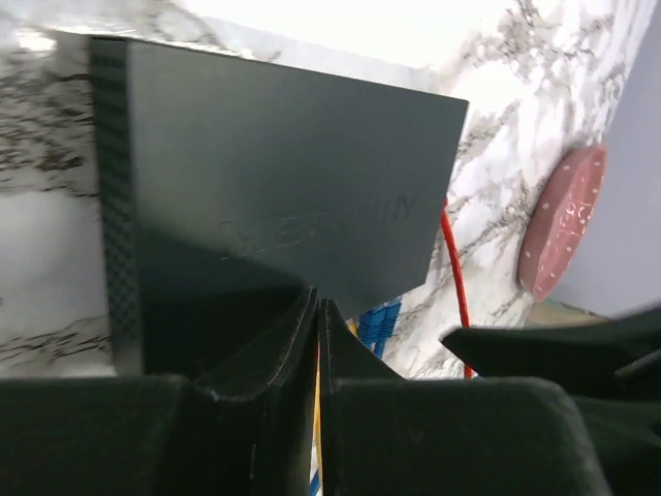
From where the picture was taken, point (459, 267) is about 29 cm away.
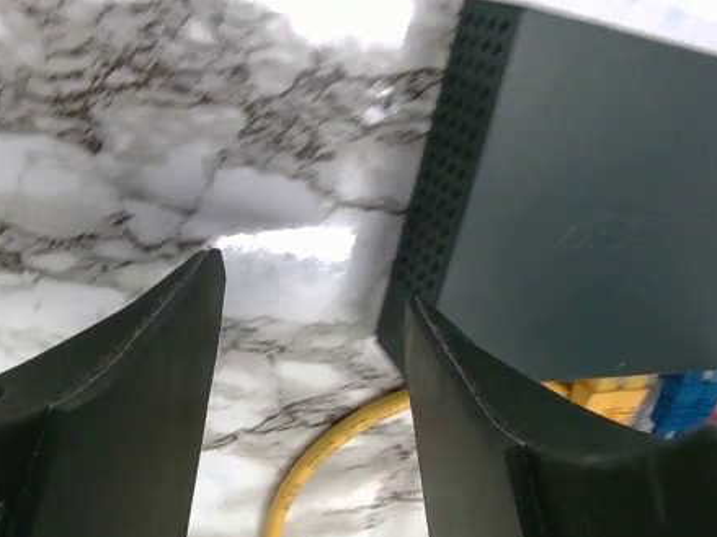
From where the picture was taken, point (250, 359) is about 18 cm away.
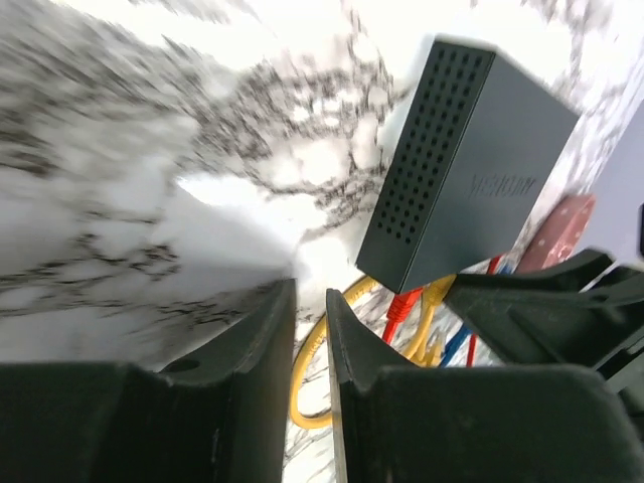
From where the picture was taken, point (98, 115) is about 8 cm away.
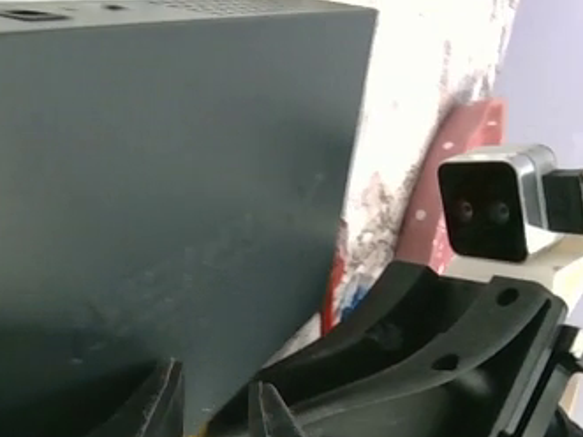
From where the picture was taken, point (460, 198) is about 29 cm away.
